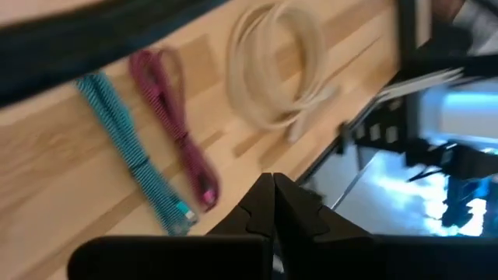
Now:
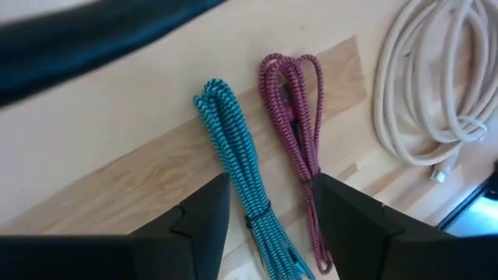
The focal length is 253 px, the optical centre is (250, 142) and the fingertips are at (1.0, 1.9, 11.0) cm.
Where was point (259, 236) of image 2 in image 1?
[140, 182]
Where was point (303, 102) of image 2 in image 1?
[165, 81]
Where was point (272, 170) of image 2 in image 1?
[150, 133]
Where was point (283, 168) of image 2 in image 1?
[159, 132]
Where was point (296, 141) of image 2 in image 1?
[164, 110]
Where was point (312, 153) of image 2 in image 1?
[180, 118]
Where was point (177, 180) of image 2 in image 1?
[67, 142]
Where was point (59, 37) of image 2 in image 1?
out of view
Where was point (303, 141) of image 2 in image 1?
[171, 109]
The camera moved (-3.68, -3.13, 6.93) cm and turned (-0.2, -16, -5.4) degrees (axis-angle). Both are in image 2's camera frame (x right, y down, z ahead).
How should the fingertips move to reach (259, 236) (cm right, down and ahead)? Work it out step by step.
In image 1: (140, 182)
Lens distortion: small
Without the rotation = (140, 182) rotated by (0.2, 16, 5.4) degrees = (214, 172)
Parallax in y = 172 - 236 = -64 px
Pixels from centre = 172 - 142 = 30 px
Depth = (focal length * move down - pixels from centre * move ahead) / parallax = (253 * (-3.13) - 30 * 6.93) / (-64) = (-791.89 - 207.9) / (-64) = -999.79 / (-64) = 15.6 cm
Right of the camera = (x - centre x) * depth / focal length = (259 - 250) * 15.6 / 253 = 0.6 cm
Down from the camera = (y - centre y) * depth / focal length = (236 - 142) * 15.6 / 253 = 5.8 cm
From the fingertips = (right, down, depth) - fingertips = (0.6, 5.8, 15.6) - (1.0, 1.9, 11.0) = (-0.4, 3.9, 4.6) cm
Between the fingers? no
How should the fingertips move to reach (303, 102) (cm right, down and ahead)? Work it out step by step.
In image 1: (165, 81)
Lens distortion: small
Without the rotation = (165, 81) rotated by (0.2, 16, 5.4) degrees = (244, 79)
Parallax in x = 244 - 303 = -59 px
Pixels from centre = 244 - 250 = -6 px
Depth = (focal length * move right - pixels from centre * move ahead) / parallax = (253 * (-3.68) - (-6) * 6.93) / (-59) = (-931.04 - (-41.58)) / (-59) = -889.46 / (-59) = 15.1 cm
Right of the camera = (x - centre x) * depth / focal length = (303 - 250) * 15.1 / 253 = 3.2 cm
Down from the camera = (y - centre y) * depth / focal length = (102 - 142) * 15.1 / 253 = -2.4 cm
From the fingertips = (right, down, depth) - fingertips = (3.2, -2.4, 15.1) - (1.0, 1.9, 11.0) = (2.2, -4.3, 4.1) cm
Between the fingers? no
